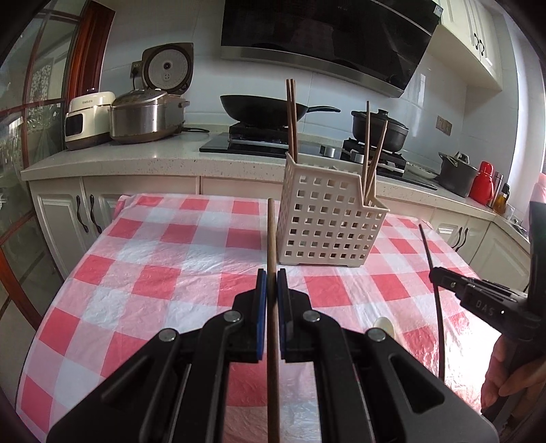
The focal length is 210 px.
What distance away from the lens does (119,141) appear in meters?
0.557

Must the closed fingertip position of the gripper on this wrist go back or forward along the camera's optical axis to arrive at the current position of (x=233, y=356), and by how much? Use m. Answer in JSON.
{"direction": "back", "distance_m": 0.065}

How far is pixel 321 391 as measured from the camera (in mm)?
47

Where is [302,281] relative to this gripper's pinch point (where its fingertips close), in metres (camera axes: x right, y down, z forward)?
(0.042, 0.044, 0.148)

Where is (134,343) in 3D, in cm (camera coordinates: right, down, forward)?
(-14.1, 12.2, 15.5)

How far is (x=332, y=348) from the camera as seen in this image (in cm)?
6.0

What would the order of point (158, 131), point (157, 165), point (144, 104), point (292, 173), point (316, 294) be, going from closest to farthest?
point (292, 173)
point (316, 294)
point (157, 165)
point (144, 104)
point (158, 131)

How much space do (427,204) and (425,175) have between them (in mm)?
381

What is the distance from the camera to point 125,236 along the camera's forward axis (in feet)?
0.990

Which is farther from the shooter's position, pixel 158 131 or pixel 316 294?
pixel 158 131

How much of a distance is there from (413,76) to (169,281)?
1.478 m

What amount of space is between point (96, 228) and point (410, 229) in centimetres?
92.2

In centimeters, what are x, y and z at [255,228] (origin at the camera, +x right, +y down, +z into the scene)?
(-3.0, 0.8, 38.5)

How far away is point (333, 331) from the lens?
2.71 inches

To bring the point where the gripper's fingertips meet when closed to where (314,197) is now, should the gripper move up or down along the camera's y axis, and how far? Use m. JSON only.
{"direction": "up", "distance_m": 0.068}

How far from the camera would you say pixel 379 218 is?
10.69 inches

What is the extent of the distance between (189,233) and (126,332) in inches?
8.02

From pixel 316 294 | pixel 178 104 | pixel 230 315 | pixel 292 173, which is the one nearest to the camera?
pixel 230 315

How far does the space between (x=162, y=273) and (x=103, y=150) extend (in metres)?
0.571

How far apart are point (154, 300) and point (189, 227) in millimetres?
167

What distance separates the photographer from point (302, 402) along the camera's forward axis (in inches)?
5.34

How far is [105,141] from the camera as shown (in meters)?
0.608

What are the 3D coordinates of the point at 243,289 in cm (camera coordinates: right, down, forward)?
(-3.5, 8.2, 25.2)

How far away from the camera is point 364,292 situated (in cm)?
26.9

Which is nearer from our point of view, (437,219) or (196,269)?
(196,269)

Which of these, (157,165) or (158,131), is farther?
(158,131)

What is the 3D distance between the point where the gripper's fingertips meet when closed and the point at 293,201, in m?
0.139
